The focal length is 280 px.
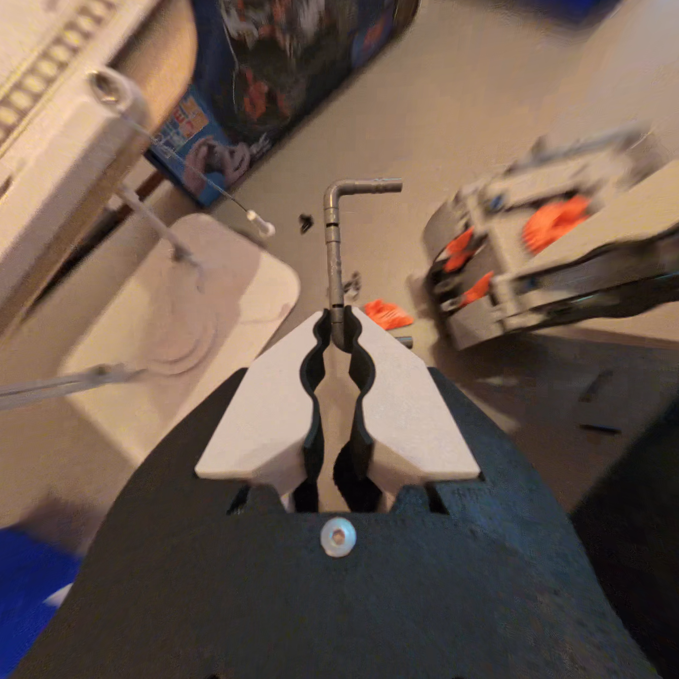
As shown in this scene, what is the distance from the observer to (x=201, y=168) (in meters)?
0.272

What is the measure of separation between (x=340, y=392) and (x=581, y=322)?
0.174m

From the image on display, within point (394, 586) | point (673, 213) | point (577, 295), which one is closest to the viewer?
point (394, 586)

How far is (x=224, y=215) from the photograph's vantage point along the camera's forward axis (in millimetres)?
304

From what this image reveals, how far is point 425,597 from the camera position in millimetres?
42

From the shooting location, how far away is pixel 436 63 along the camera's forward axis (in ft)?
0.975

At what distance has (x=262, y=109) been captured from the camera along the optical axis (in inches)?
10.62

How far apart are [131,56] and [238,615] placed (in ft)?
0.665

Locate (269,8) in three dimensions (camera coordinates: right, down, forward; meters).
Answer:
(-0.053, -0.250, 0.215)

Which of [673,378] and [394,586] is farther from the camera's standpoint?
[673,378]

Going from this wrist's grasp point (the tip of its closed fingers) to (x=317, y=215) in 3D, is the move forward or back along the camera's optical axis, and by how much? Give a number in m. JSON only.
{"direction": "forward", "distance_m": 0.137}

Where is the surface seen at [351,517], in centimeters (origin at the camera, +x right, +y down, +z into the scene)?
(0.2, 3.2, 5.2)

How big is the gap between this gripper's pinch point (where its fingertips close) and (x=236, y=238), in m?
0.197

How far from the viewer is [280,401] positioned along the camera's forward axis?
8.1 centimetres

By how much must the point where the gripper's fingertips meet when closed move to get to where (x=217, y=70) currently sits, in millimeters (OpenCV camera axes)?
(-95, -194, 71)

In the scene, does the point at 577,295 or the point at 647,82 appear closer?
the point at 577,295

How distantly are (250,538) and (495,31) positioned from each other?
1.516 ft

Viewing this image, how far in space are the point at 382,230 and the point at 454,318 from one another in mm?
127

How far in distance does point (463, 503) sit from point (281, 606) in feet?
0.123

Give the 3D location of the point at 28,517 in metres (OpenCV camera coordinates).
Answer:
(-0.290, 0.166, 0.266)

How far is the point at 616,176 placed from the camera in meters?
0.147

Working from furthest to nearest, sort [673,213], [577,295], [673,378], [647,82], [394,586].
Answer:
[647,82], [673,378], [577,295], [673,213], [394,586]

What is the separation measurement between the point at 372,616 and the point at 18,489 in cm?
40.3

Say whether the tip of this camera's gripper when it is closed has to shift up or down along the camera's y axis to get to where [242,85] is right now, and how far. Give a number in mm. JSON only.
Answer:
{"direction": "up", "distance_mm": 200}

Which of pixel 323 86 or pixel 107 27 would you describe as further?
pixel 323 86

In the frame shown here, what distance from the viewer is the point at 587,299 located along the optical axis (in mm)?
141

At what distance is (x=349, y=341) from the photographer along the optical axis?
13.1 centimetres
